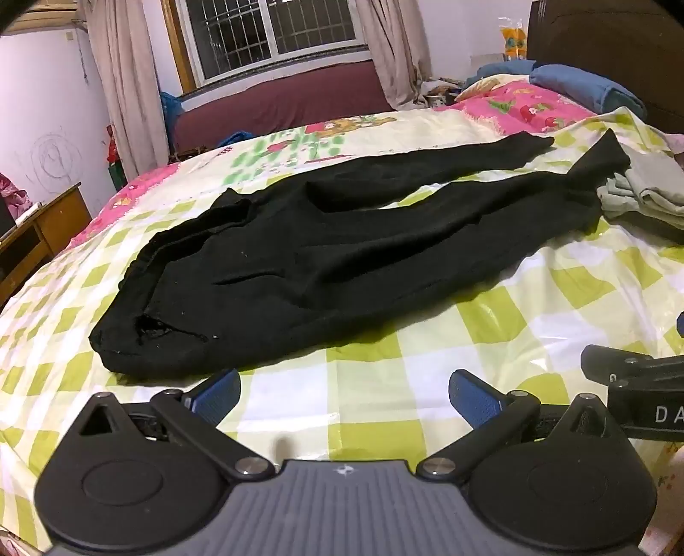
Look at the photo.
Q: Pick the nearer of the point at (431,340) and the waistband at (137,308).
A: It looks like the point at (431,340) is nearer.
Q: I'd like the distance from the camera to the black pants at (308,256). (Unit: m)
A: Roughly 0.317 m from the viewpoint.
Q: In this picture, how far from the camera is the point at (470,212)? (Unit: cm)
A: About 35.4 cm.
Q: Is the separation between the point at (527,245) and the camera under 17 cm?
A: no
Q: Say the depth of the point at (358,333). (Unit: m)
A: 0.251 m.
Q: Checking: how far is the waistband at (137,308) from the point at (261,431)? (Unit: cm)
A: About 21.7 cm.
